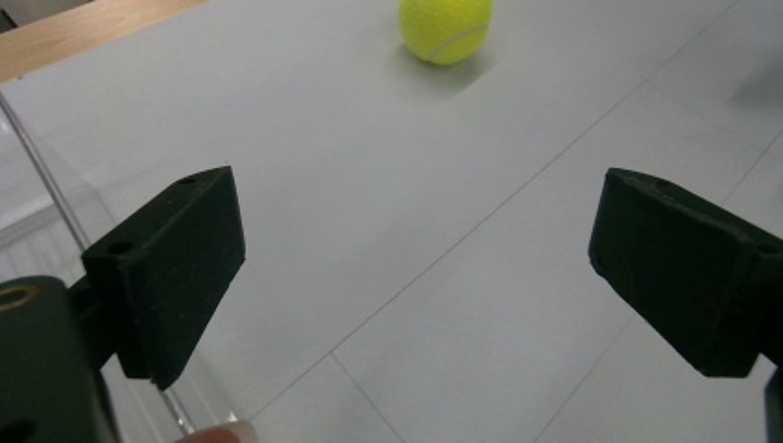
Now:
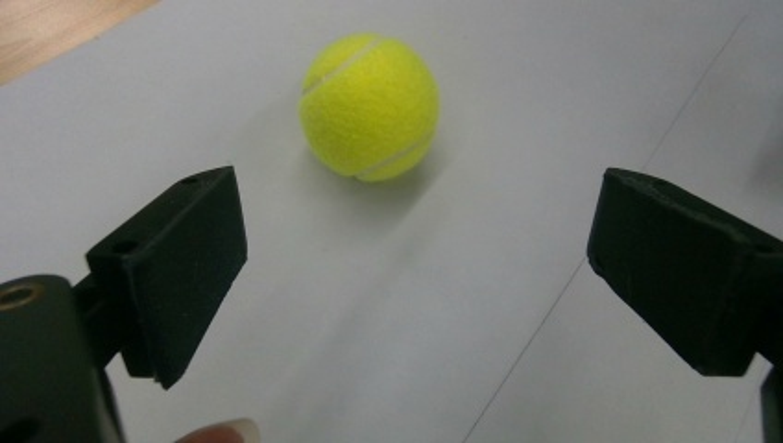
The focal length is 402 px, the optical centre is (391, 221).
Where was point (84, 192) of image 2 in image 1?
[250, 57]
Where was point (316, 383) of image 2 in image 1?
[394, 168]
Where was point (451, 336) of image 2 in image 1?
[488, 158]
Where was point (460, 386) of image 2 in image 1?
[492, 184]
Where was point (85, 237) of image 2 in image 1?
[251, 80]
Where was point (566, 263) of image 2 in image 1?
[576, 129]
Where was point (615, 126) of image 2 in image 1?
[625, 56]
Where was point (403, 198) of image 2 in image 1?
[461, 80]
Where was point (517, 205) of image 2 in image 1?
[543, 93]
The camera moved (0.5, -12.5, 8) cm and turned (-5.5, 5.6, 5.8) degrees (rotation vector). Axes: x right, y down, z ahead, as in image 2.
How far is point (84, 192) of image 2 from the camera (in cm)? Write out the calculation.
Match in image 1: (250, 57)
Lens distortion: small
With the camera's turn undone = (250, 57) rotated by (5.5, -5.6, -5.8) degrees = (177, 20)
Parallax in y = 20 - 192 = -172 px
Pixels from centre = 20 - 221 = -201 px
Depth = (focal length * move down - pixels from centre * move ahead) / parallax = (402 * (-12.5) - (-201) * 8) / (-172) = (-5025 - (-1608)) / (-172) = -3417 / (-172) = 19.9 cm
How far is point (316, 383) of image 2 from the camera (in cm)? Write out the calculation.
Match in image 1: (394, 168)
Lens distortion: small
With the camera's turn undone = (394, 168) rotated by (5.5, -5.6, -5.8) degrees = (347, 130)
Parallax in y = 130 - 383 = -253 px
Pixels from centre = 130 - 221 = -91 px
Depth = (focal length * move down - pixels from centre * move ahead) / parallax = (402 * (-12.5) - (-91) * 8) / (-253) = (-5025 - (-728)) / (-253) = -4297 / (-253) = 17.0 cm
